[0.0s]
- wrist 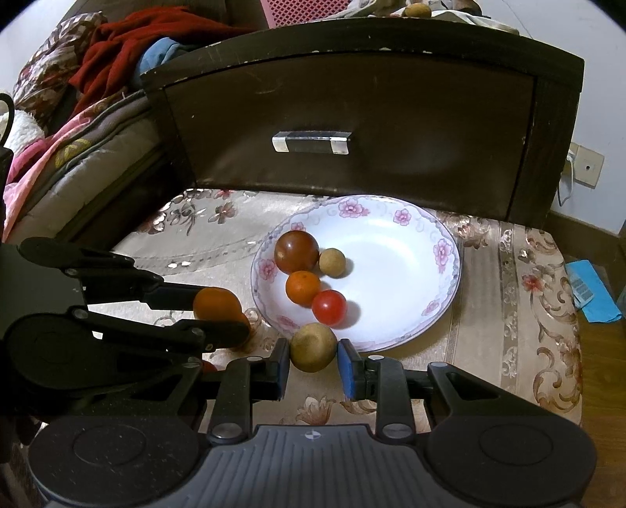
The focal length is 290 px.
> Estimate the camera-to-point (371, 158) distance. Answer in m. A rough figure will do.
~0.29 m
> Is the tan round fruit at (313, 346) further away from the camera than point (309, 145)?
no
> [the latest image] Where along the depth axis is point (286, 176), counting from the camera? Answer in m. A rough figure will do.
~0.36 m
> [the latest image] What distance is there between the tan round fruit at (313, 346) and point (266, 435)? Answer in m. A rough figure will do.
~0.08 m
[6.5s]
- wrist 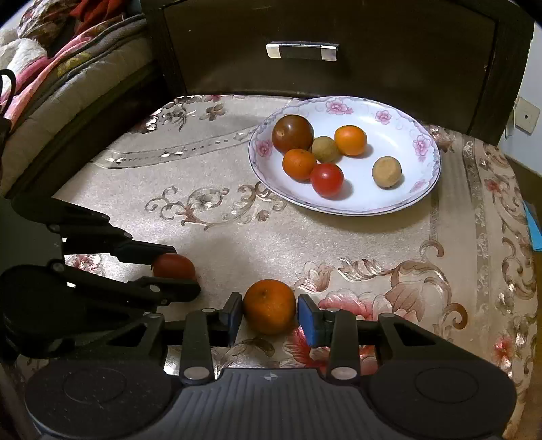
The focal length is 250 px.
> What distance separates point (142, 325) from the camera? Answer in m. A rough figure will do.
~0.08 m
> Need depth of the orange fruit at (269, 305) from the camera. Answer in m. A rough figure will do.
~0.13 m
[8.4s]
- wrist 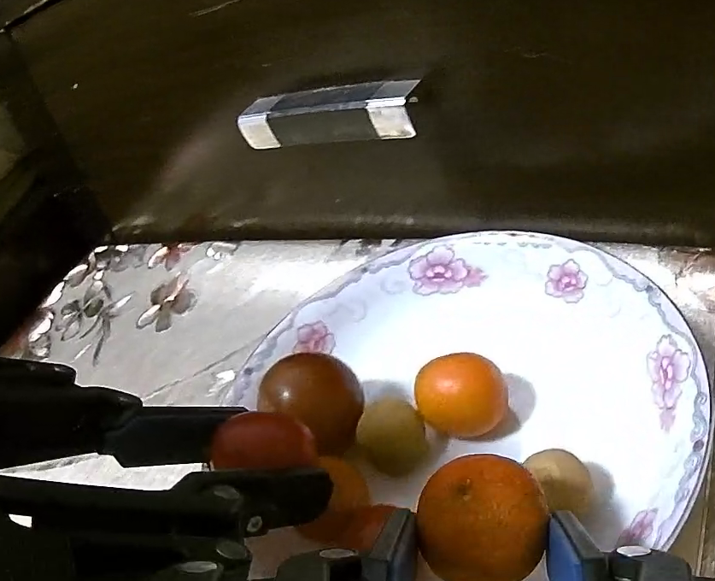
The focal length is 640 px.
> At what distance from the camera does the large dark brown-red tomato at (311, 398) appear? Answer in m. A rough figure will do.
~0.22 m
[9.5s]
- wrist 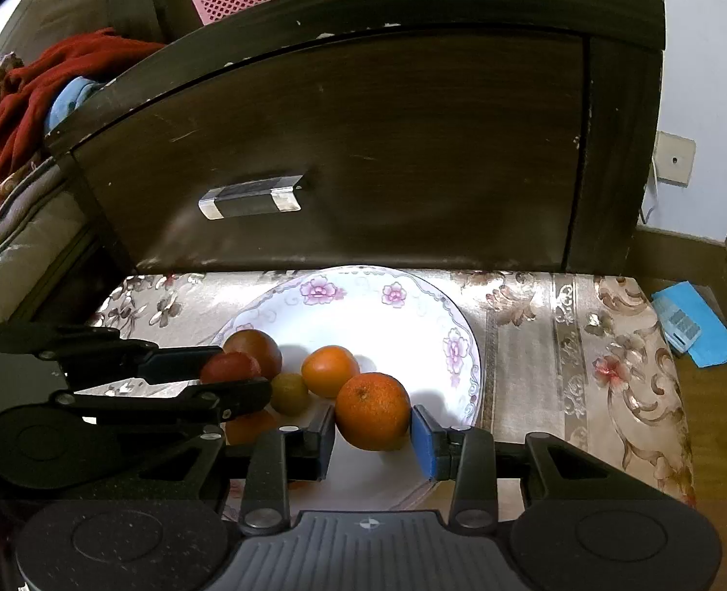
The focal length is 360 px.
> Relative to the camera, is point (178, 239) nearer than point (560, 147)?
no
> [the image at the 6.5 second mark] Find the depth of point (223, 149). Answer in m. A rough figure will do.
~0.28 m
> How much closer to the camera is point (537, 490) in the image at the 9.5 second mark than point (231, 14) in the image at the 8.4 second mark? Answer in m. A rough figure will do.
0.21 m
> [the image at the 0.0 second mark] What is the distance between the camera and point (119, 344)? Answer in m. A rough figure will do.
~0.10 m
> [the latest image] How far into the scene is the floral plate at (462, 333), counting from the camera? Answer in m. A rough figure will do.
~0.19 m
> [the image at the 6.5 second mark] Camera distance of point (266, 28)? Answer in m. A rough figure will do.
~0.24 m
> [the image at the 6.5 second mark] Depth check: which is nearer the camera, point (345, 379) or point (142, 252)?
point (345, 379)
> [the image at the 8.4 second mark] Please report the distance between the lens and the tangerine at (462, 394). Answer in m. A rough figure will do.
~0.21 m
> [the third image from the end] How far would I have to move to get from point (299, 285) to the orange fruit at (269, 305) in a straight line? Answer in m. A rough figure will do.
~0.05 m
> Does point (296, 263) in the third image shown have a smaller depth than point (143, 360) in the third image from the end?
no
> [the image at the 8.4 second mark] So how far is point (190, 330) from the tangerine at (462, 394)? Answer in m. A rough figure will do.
~0.19 m
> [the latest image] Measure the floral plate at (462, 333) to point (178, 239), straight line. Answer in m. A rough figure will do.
~0.28 m
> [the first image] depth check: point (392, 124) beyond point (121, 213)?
no
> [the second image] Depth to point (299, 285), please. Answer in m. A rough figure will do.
~0.18 m
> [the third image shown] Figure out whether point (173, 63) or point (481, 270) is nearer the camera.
point (481, 270)
